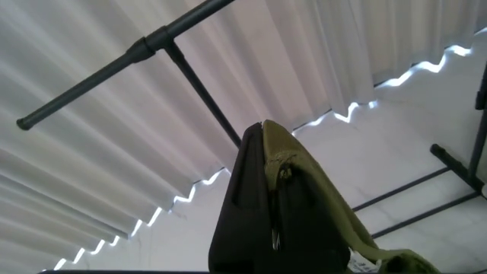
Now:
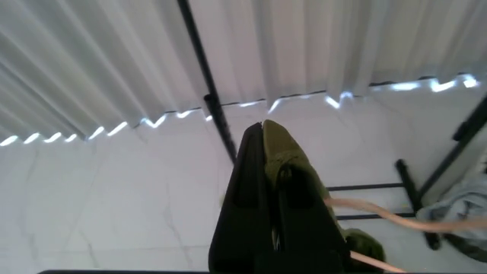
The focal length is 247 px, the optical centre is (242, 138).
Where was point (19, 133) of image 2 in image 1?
[66, 255]
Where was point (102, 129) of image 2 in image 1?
[140, 221]
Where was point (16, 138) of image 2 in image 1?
[65, 260]
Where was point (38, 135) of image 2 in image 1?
[84, 249]
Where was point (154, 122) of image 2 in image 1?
[187, 196]
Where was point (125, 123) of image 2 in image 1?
[160, 208]
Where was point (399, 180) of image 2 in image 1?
[443, 165]
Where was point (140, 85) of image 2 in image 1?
[164, 168]
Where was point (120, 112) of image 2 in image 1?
[151, 198]
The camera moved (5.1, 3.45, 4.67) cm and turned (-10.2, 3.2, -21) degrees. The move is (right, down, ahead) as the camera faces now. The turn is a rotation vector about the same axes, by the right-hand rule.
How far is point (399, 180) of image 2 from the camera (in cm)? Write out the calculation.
Same point in image 1: (443, 165)
Lens distortion: small
Without the rotation = (443, 165) rotated by (10.2, -3.2, 21) degrees = (403, 185)
Disparity in y = 185 - 180 = 5 px, too small to triangulate
Depth by eye ≈ 116.5 cm
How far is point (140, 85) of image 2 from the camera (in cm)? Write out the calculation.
Same point in image 1: (164, 168)
Lens distortion: small
Without the rotation = (164, 168) rotated by (10.2, -3.2, 21) degrees = (151, 92)
Disparity in x = 151 - 140 = 11 px
Pixels from centre = 151 - 242 = -91 px
Depth = (focal length · move right - pixels from centre · move ahead) / disparity = (247 · 5.1 - (-91) · 4.67) / 11 = (1259.7 - (-424.97)) / 11 = 1684.67 / 11 = 153.2 cm
